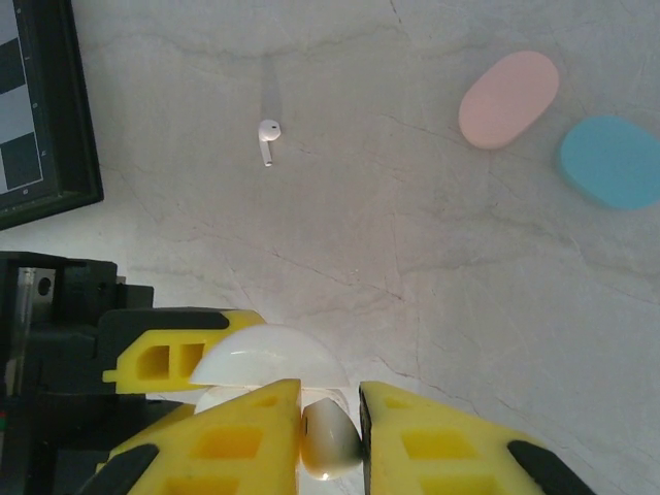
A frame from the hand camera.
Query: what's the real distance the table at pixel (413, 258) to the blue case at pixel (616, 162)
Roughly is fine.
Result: about 13 cm
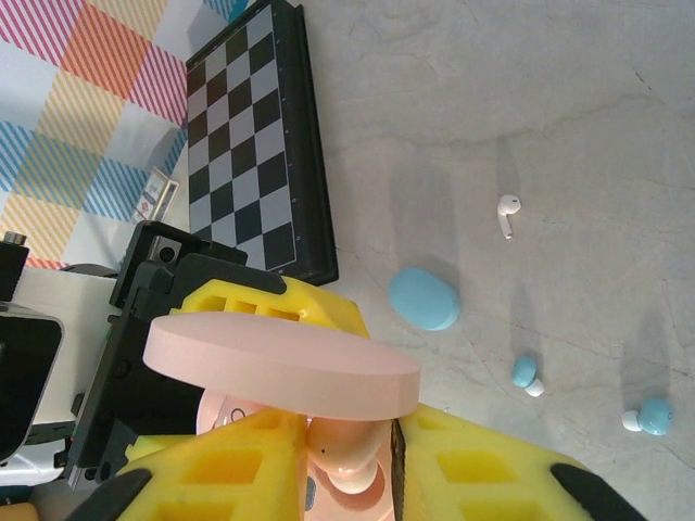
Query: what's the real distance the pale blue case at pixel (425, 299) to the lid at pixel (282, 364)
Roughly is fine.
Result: about 27 cm
